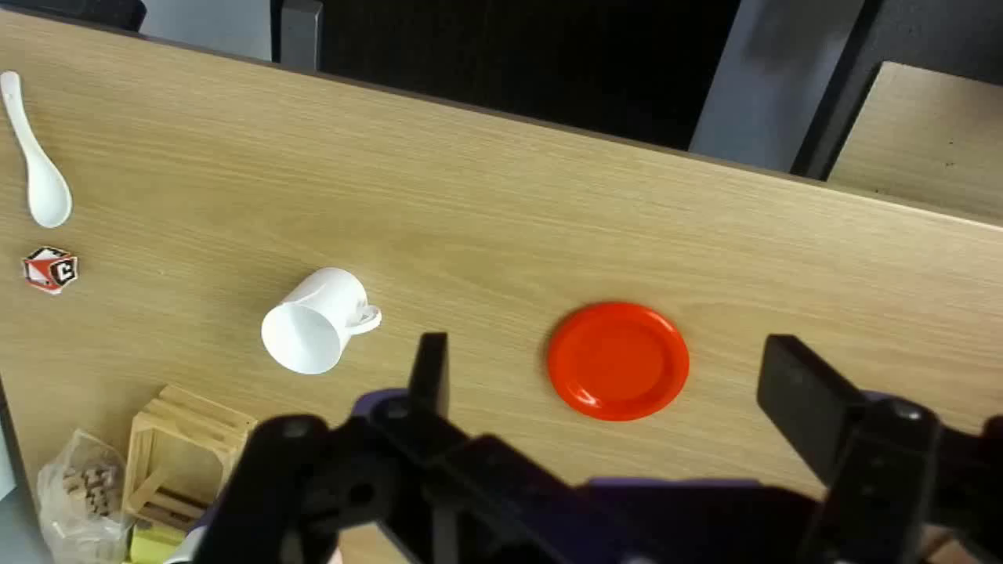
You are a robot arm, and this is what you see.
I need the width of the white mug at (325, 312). around 6.7 cm
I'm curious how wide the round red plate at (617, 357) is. around 13.3 cm
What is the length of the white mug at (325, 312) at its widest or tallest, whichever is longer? around 10.2 cm
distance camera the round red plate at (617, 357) around 56.0 cm
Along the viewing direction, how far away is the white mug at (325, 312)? around 49.7 cm
